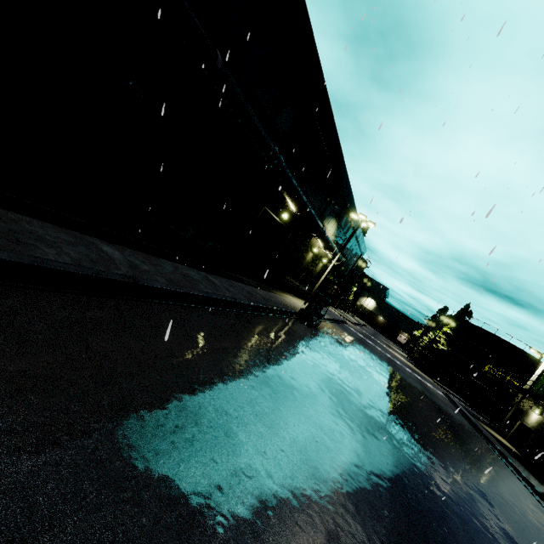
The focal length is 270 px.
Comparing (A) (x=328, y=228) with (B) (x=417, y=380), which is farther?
(B) (x=417, y=380)

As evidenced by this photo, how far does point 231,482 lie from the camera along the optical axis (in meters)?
3.54

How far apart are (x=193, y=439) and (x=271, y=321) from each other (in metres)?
9.22

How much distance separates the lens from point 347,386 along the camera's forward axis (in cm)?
1091

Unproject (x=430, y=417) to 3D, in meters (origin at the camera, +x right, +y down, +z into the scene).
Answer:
(9.09, 8.36, 15.59)

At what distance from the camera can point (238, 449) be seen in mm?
4148

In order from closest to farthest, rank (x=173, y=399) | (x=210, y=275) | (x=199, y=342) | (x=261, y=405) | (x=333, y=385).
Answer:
(x=173, y=399), (x=261, y=405), (x=199, y=342), (x=333, y=385), (x=210, y=275)

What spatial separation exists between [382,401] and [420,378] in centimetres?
2730

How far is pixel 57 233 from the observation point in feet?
21.2

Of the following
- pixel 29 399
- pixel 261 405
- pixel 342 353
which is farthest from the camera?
pixel 342 353

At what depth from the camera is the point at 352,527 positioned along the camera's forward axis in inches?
163

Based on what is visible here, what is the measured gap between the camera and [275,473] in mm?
4164

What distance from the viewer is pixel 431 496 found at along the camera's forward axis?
668 centimetres

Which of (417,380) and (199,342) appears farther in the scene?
(417,380)

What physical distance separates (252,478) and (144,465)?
157cm

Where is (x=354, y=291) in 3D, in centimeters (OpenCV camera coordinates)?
(2342, 541, 7688)

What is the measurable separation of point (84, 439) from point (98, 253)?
16.9 feet

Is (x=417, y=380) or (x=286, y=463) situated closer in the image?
(x=286, y=463)

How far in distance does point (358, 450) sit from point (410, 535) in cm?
181

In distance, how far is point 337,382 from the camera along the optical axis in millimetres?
10469

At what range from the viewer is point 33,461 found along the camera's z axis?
2461 millimetres

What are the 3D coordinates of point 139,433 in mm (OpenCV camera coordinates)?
(-1638, 1996, 3371)

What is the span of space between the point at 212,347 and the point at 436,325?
79.4 metres
